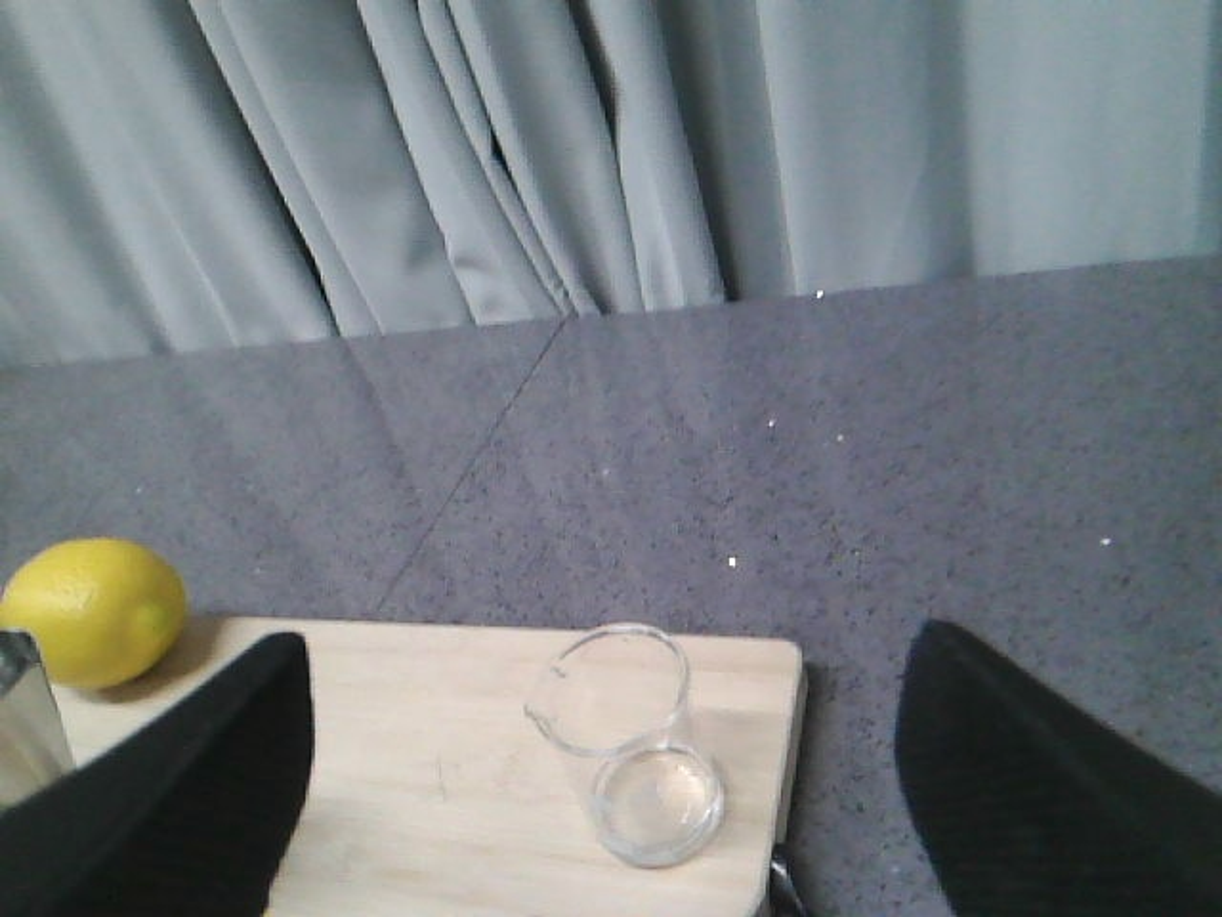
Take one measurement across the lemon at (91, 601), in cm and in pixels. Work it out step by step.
Actual span ≈ 7.1 cm
Opposite edges: (43, 551), (151, 664)
Span in pixels = √((151 - 43)² + (664 - 551)²) = 156 px
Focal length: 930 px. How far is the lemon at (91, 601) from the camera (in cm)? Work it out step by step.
Depth = focal length × actual span / span in pixels = 930 × 7.1 / 156 = 42.3 cm
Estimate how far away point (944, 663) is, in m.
0.100
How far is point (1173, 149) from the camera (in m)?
0.515
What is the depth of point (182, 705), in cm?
9.3
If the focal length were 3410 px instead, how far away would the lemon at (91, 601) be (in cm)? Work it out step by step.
Depth = focal length × actual span / span in pixels = 3410 × 7.1 / 156 = 155.2 cm
